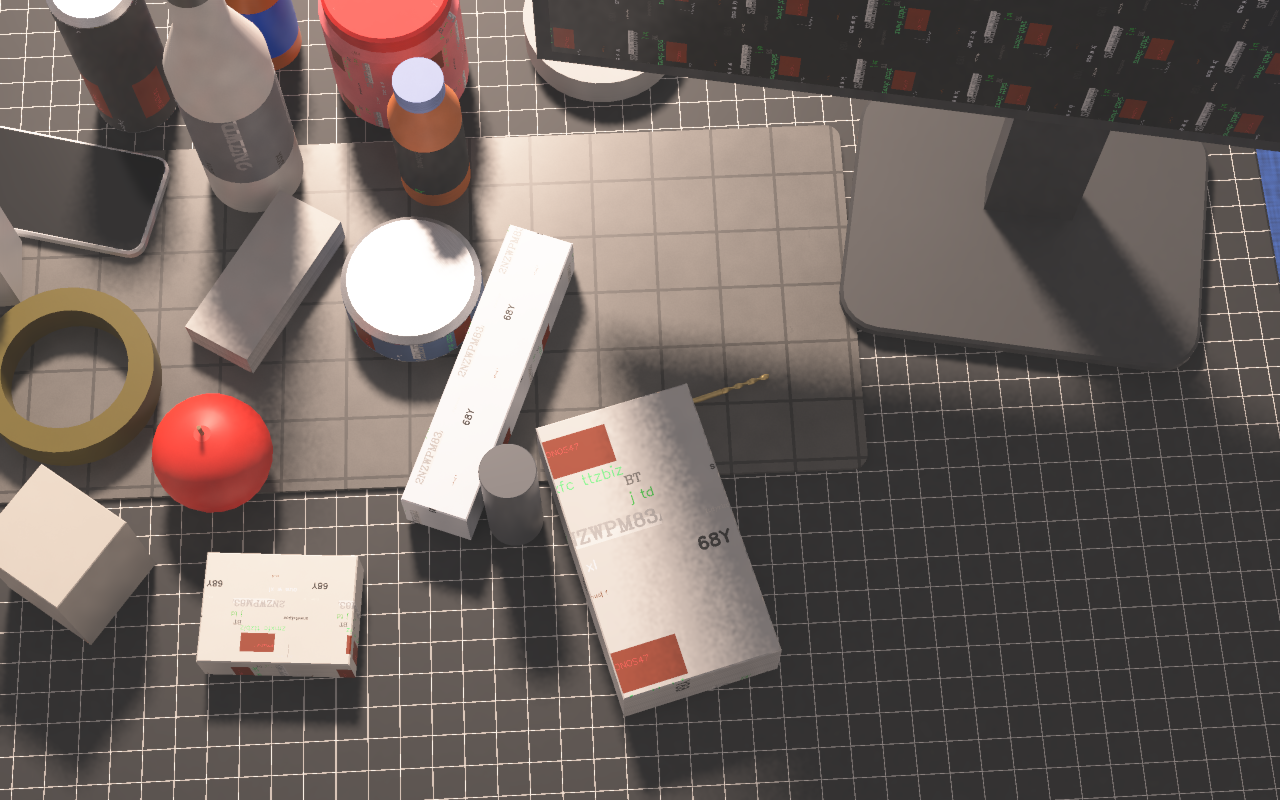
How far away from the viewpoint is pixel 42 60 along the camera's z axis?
137.0 centimetres

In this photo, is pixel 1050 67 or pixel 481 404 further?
pixel 481 404

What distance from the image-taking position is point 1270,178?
2.040 m

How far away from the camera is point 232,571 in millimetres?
1214

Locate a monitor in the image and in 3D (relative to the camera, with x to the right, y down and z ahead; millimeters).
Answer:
(973,195), at (208, -127, 1320)

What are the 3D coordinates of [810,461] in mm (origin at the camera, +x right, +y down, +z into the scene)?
(102, 37, 1267)

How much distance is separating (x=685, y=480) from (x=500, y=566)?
123 millimetres

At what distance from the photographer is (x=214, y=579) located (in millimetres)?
1212

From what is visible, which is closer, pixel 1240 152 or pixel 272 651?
pixel 272 651

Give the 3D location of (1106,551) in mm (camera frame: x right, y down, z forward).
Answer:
(275, 89, 1249)

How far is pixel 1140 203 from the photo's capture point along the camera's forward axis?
1318 mm

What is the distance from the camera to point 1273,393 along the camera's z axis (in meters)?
1.286

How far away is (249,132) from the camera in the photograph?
1238 millimetres

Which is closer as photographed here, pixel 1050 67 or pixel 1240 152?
pixel 1050 67

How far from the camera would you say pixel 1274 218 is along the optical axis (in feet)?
6.642

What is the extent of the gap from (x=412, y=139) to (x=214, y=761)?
1.240 ft

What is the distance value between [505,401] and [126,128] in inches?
12.50

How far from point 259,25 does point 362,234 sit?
14.4cm
